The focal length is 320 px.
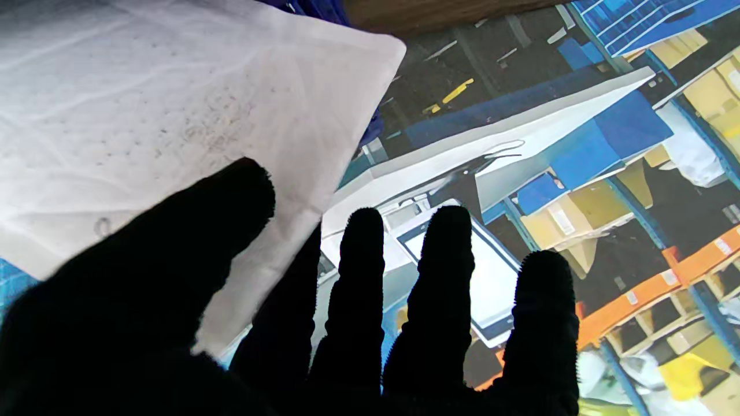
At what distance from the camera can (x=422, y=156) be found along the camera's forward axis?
366 mm

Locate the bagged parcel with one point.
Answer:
(174, 104)

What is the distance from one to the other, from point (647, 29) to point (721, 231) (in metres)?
0.286

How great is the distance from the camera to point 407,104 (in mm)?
392

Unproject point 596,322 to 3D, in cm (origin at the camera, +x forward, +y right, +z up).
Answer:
(30.8, 23.7, -10.7)

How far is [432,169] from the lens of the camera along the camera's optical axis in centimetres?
36.1

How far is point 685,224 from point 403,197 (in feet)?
1.046

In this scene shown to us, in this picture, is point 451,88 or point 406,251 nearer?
point 406,251

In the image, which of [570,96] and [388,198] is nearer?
[388,198]

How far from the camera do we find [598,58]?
1.364 ft

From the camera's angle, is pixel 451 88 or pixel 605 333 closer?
pixel 605 333

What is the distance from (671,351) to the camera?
0.299 meters

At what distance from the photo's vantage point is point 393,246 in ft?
1.088

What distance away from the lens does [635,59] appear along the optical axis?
41.4cm

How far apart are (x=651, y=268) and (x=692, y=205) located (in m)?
0.105

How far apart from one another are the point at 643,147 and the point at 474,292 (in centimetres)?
28.8

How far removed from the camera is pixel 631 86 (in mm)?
402

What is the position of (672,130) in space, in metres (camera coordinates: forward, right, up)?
(0.387, 0.396, 0.103)
